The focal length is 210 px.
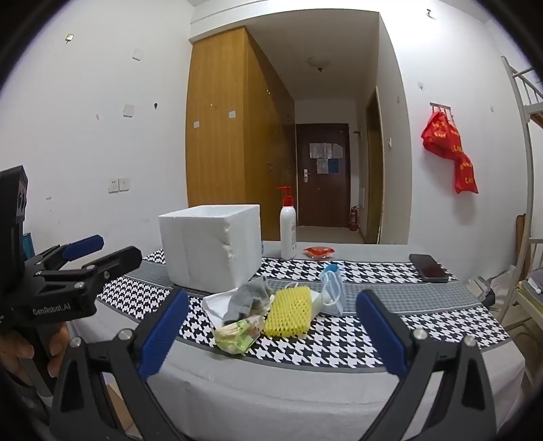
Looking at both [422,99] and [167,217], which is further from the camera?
[422,99]

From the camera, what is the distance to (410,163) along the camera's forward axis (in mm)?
1168

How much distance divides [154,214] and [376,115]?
2.86 meters

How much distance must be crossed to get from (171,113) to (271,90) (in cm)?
134.1

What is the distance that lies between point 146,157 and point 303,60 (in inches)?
89.77

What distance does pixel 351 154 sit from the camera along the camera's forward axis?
11.729ft

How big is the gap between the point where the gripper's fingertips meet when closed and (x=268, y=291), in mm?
238

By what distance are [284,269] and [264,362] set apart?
0.971 ft

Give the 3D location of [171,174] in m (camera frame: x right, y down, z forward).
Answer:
(-0.843, -0.477, 1.558)

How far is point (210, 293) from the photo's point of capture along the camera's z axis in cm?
40.8

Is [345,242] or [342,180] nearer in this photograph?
[345,242]

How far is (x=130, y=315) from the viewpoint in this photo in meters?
0.31

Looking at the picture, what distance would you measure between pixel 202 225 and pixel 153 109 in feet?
4.90

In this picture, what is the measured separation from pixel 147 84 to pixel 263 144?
1.29m

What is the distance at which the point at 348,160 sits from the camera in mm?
3627

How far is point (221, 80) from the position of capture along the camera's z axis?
1.45 meters

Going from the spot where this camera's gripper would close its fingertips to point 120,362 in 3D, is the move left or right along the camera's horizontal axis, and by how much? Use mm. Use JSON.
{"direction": "left", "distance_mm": 55}

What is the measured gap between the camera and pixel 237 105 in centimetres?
147.9

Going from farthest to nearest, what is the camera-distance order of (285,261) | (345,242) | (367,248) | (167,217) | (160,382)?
(345,242) > (367,248) > (285,261) > (167,217) > (160,382)

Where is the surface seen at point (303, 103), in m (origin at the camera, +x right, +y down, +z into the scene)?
(0.632, -2.551, 3.564)

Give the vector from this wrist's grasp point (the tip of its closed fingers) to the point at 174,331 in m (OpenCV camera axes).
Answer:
(-0.050, 0.014, -0.042)

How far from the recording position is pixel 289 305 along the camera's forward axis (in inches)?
12.76

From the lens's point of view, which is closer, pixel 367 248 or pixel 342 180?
pixel 367 248

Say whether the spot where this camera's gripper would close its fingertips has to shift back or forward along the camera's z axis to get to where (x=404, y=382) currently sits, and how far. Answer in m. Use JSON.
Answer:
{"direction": "back", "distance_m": 0.087}

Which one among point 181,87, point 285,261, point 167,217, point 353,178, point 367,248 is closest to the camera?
point 167,217

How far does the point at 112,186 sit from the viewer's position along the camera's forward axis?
3.323 ft

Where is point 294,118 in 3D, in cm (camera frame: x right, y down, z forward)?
(42.5, -215.0, 356.9)
